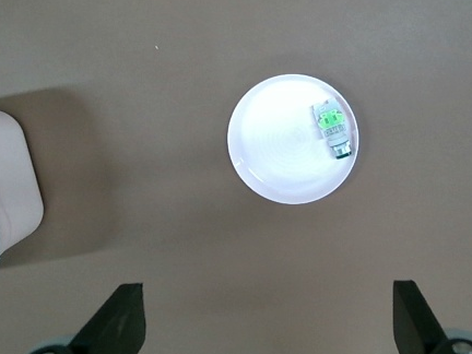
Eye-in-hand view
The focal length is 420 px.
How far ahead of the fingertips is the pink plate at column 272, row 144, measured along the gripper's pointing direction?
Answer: Something like 44.7 centimeters.
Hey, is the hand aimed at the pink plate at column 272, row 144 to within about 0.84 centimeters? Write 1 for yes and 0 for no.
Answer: 0
